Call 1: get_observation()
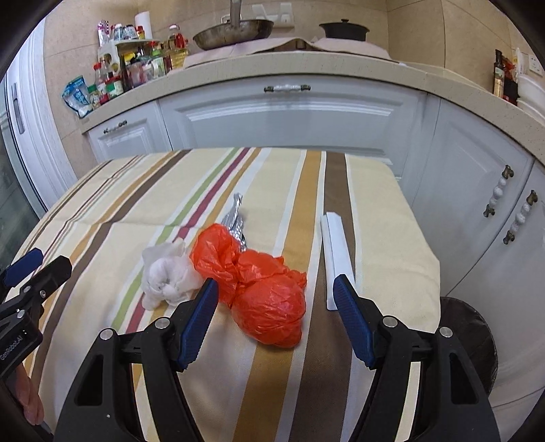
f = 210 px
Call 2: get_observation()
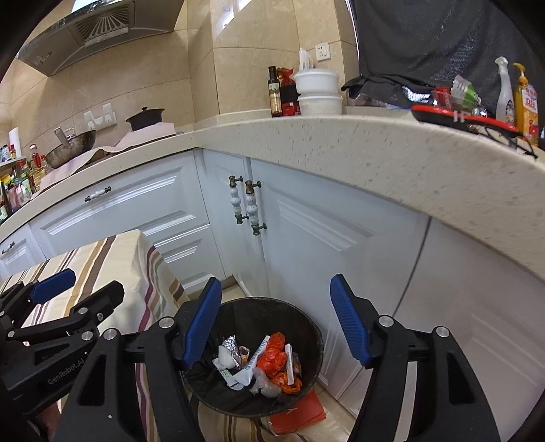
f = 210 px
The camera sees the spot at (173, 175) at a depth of 26.6 in.
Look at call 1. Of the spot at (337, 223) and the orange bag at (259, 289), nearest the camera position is the orange bag at (259, 289).
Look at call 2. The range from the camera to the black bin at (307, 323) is 14.8 in.
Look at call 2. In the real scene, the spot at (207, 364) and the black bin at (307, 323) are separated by 9.3 in, point to point.
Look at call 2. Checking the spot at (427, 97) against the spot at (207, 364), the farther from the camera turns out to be the spot at (427, 97).
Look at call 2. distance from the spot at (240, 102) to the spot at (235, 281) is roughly 33.7 in
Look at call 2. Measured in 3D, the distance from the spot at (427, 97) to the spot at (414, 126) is 24.8 in.
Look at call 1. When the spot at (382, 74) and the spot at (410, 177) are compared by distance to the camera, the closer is the spot at (382, 74).
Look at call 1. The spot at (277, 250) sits 7.0 in from the camera.
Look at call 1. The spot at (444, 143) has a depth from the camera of 15.1 in.
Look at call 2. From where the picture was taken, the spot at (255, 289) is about 28.3 in away.
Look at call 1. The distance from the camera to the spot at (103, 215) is 9.6 in.
